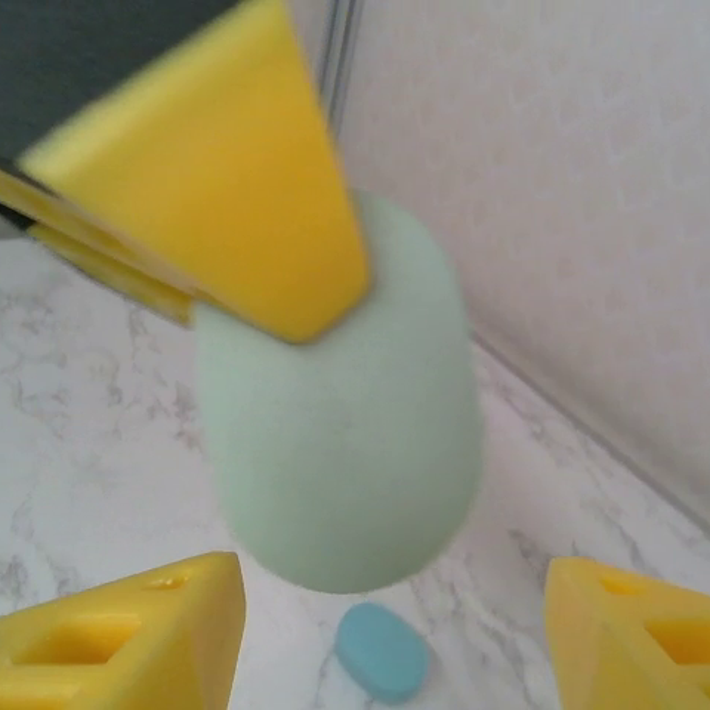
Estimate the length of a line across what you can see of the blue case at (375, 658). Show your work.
Actual span: about 4.5 cm
Edge pixels: (354, 680), (410, 624)
Span in the image = sqrt((410 - 354)^2 + (680 - 624)^2) = 79 px
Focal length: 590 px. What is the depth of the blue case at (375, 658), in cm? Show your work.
Depth = focal length * actual span / span in the image = 590 * 4.5 / 79 = 33.6 cm
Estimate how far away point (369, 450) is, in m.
0.078
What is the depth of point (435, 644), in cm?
38.2
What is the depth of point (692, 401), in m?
0.541
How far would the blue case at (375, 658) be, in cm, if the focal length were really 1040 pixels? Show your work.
Depth = focal length * actual span / span in the image = 1040 * 4.5 / 79 = 59.2 cm
